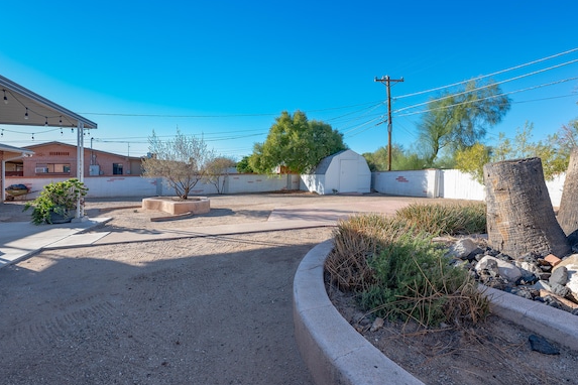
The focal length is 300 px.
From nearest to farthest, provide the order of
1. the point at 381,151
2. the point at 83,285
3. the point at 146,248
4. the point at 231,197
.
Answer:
1. the point at 83,285
2. the point at 146,248
3. the point at 231,197
4. the point at 381,151

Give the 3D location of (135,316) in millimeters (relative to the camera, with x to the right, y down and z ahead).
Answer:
(-1556, 1271, 3075)

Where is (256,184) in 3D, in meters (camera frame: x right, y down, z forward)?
(-3.03, -0.69, 28.73)

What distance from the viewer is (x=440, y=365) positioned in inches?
73.1

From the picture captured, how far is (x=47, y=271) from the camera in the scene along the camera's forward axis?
4648 millimetres

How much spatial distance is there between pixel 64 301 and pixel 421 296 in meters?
3.81

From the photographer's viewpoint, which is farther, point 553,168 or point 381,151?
point 381,151

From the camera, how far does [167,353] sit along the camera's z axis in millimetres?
2431

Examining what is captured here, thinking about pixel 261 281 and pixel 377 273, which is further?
pixel 261 281

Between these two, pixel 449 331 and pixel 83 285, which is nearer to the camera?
pixel 449 331

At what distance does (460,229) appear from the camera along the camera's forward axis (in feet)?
18.1

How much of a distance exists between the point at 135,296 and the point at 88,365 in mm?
1365

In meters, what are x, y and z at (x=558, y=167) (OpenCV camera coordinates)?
(9.72, -0.89, 10.51)

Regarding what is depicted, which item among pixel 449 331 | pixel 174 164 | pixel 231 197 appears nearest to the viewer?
pixel 449 331

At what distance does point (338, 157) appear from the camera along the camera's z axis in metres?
26.1

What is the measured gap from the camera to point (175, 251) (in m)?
5.77

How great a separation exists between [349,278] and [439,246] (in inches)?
67.9

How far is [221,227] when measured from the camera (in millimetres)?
8423

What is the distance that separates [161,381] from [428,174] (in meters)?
23.0

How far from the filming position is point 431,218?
5.35 m

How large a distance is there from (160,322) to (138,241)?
427 cm

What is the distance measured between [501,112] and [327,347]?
111 ft

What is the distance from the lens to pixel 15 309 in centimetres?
328
